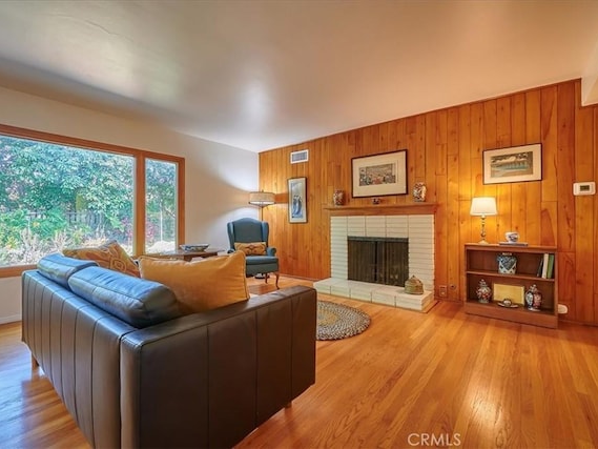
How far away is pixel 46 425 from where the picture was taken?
1482 millimetres

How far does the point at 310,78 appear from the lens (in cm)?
273

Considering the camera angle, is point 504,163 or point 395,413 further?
point 504,163

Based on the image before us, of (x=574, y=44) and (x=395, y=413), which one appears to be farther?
(x=574, y=44)

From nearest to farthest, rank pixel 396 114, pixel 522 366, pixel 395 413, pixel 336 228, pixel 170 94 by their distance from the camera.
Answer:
pixel 395 413
pixel 522 366
pixel 170 94
pixel 396 114
pixel 336 228

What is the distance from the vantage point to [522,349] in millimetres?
2262

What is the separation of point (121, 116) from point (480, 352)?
4.72m

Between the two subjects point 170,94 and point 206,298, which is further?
point 170,94

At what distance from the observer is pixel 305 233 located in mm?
5015

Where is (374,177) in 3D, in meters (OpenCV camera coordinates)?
(1.11, -0.70, 4.15)

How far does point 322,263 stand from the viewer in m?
4.76

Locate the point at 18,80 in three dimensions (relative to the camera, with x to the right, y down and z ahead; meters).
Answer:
(-2.71, -1.39, 2.76)

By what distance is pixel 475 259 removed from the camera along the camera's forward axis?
10.9 ft

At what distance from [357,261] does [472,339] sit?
76.3 inches

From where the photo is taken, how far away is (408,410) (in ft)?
5.14

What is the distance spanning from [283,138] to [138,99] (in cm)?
219

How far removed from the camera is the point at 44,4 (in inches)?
70.8

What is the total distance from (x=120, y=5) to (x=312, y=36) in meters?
1.27

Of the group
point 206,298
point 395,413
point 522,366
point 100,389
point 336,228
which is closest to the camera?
point 100,389

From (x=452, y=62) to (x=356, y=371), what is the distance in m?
2.66

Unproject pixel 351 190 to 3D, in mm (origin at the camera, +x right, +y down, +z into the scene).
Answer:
(818, -523, 4387)

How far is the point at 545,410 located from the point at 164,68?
3.67 m

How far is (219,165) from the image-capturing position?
5.01m
